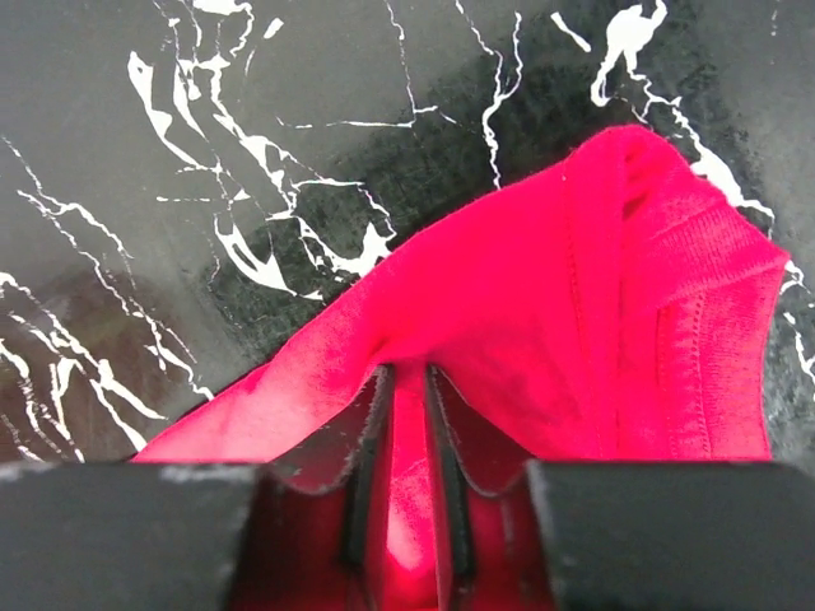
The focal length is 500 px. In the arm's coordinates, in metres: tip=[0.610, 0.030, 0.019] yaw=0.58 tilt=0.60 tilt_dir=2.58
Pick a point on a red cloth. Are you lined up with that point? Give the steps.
Red cloth: pixel (592, 302)
Going straight down, the gripper lands at: (406, 375)
Error right in the image ≈ 0.050 m
Error up in the image ≈ 0.028 m
Image right, in the arm's axes = (cos(yaw), sin(yaw)) = (cos(0.58), sin(0.58)) = (0.836, 0.548)
Image up, in the arm's axes = (-sin(yaw), cos(yaw)) = (-0.548, 0.836)
Move = error right * image right + error up * image up = 0.050 * (0.836, 0.548) + 0.028 * (-0.548, 0.836) = (0.026, 0.051) m
New position = tip + move = (0.610, 0.030) + (0.026, 0.051) = (0.636, 0.081) m
Length of the move = sqrt(0.026^2 + 0.051^2) = 0.057 m
Lined up (within 0.02 m)? 0.057 >= 0.02, so no
